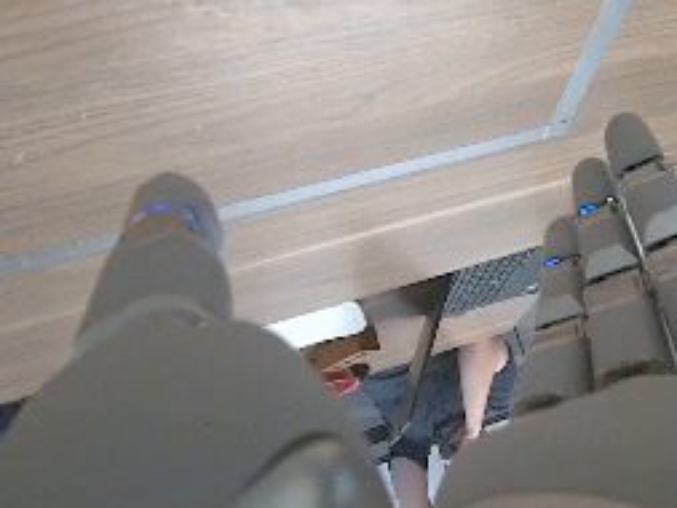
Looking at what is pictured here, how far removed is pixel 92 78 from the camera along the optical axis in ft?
0.96

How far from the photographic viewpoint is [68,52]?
0.907 ft

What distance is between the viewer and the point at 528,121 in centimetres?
40.9

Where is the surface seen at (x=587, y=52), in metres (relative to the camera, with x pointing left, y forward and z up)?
(-0.158, 0.347, 0.118)

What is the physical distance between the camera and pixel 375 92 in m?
0.34

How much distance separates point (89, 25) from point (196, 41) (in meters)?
0.04

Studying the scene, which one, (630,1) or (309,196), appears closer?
(630,1)

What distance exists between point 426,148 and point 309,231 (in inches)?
4.83

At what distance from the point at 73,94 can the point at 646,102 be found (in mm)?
378

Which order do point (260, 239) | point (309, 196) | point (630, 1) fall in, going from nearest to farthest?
point (630, 1), point (309, 196), point (260, 239)

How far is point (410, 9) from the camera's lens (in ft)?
0.94

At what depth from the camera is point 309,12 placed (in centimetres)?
27.7

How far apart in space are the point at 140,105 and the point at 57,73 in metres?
0.04

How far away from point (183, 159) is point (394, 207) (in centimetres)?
18.0

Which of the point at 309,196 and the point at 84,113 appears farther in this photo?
the point at 309,196

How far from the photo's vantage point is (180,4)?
0.26m

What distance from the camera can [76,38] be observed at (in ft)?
0.89

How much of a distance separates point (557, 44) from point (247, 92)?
7.12 inches

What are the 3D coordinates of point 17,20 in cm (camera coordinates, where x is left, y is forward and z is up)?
(11.7, 25.7, 8.3)

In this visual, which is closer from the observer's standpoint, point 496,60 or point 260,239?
point 496,60

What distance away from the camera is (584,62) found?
1.163 ft

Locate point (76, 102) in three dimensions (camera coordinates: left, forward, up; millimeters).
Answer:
(115, 305, 65)

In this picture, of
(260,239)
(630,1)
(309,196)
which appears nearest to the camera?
(630,1)
